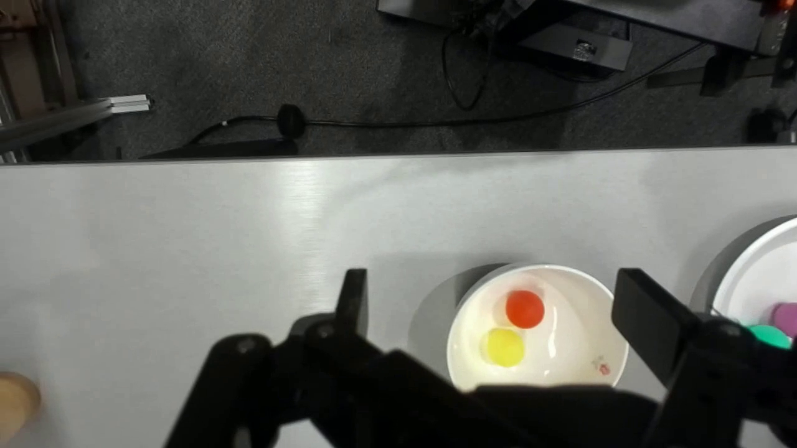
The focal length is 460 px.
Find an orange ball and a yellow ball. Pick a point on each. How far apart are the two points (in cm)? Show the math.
Orange ball: at (524, 302), depth ≈ 47.8 cm
Yellow ball: at (505, 349), depth ≈ 49.2 cm
Offset across the image ≈ 5.5 cm
Depth offset = 49.2 - 47.8 = 1.4 cm
Straight-line distance = sqrt(offset across the image^2 + depth offset^2) = sqrt(5.5^2 + 1.4^2) = 5.7 cm
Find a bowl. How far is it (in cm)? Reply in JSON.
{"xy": [574, 344], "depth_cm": 50.4}
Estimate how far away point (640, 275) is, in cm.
14.8
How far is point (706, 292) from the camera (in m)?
0.514
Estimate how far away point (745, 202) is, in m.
0.492
